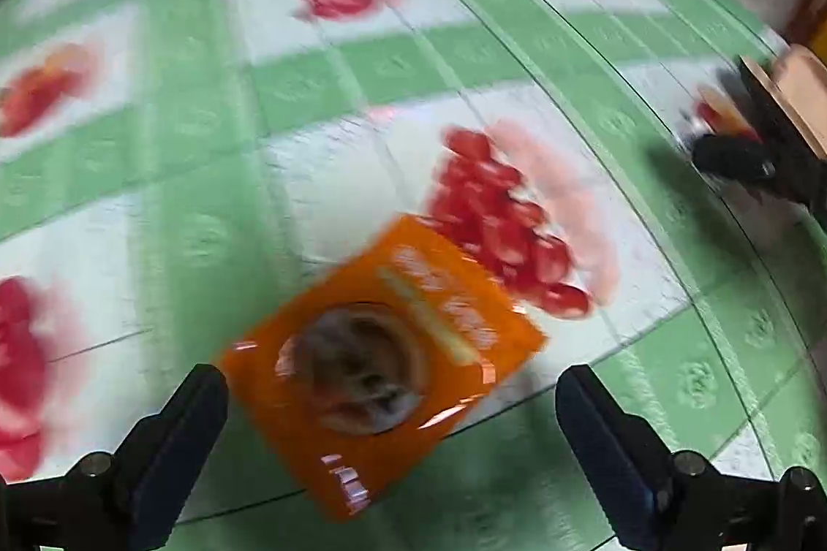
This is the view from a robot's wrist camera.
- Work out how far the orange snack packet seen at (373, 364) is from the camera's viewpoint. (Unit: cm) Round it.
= 13
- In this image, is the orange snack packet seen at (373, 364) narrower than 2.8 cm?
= no
